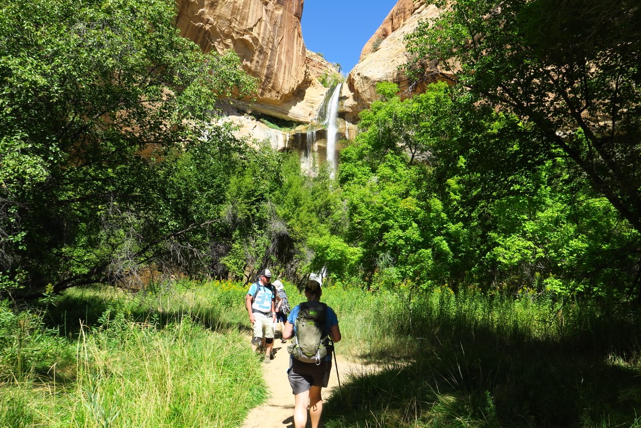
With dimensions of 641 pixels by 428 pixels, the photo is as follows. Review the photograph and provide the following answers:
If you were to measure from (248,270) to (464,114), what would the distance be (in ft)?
46.0

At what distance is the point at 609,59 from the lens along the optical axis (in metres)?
5.22

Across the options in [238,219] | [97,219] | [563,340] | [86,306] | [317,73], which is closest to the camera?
[563,340]

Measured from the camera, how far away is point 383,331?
736 centimetres

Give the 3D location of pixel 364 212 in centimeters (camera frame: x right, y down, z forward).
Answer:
(164, -6, 1471)

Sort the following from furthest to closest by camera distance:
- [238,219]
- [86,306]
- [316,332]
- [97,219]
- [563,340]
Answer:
[238,219] > [86,306] > [97,219] > [563,340] > [316,332]

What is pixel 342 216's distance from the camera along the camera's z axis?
19474 millimetres

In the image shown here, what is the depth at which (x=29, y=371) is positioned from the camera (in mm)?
4776

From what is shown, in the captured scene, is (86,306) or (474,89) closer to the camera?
(474,89)

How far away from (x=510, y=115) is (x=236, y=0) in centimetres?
3153

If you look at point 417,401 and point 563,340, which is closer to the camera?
point 417,401

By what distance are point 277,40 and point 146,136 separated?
31.9 m

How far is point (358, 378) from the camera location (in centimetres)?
503

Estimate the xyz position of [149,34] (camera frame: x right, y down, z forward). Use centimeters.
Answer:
(-310, -323, 707)

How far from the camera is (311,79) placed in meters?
41.9

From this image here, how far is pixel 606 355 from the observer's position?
512cm

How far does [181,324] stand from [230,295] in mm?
6018

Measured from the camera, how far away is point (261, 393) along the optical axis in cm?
528

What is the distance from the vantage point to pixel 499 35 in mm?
6376

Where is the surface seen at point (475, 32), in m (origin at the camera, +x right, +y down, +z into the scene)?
(2.75, -3.21, 6.96)

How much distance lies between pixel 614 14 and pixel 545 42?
2.51 ft

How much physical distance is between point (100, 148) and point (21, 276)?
2.69 metres
